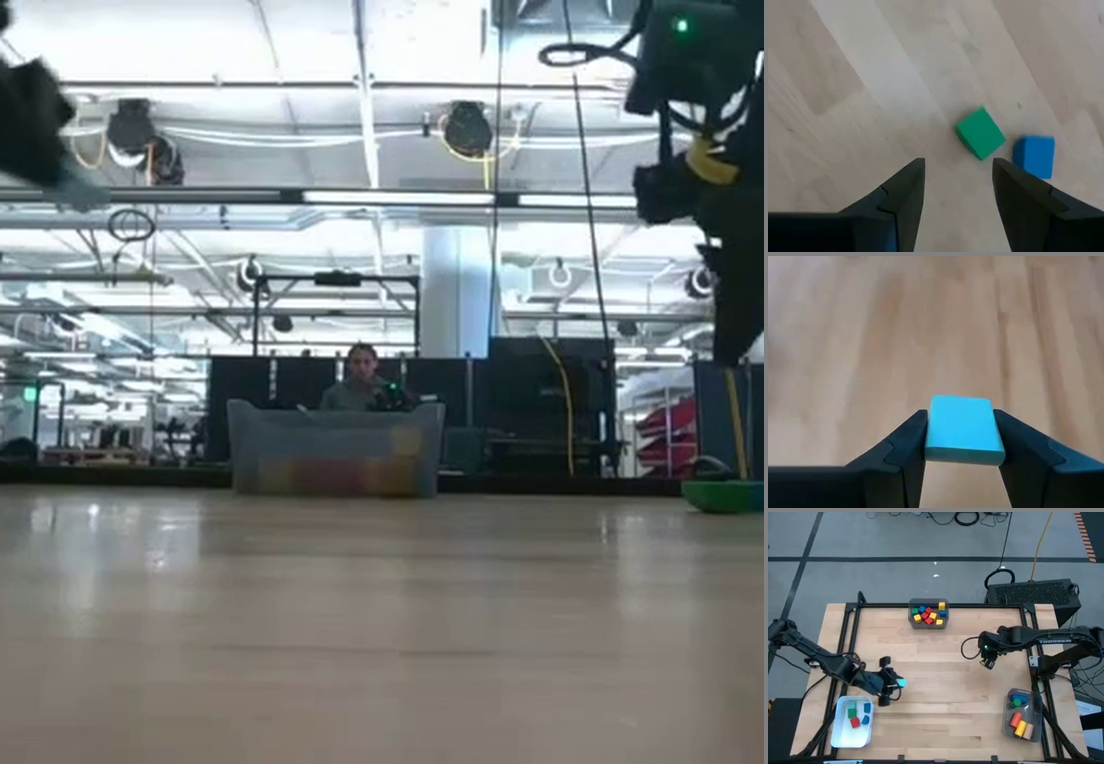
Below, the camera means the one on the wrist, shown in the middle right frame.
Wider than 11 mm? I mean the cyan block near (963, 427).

Yes

